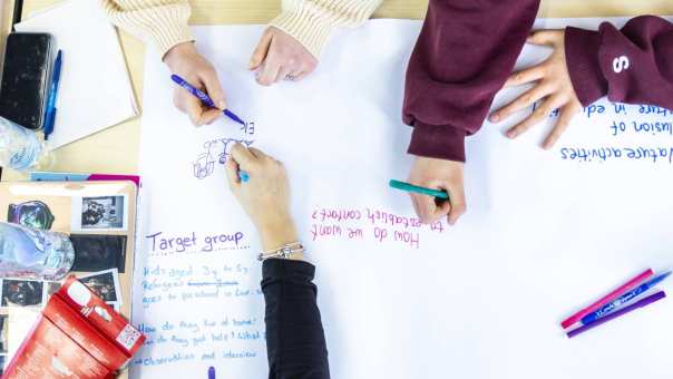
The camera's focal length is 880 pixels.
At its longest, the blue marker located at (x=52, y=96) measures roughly 0.4 feet.
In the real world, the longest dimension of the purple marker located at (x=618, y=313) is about 0.5 feet.
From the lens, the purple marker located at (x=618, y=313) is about 4.0 feet away.
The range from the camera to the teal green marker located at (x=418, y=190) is 4.1 feet.
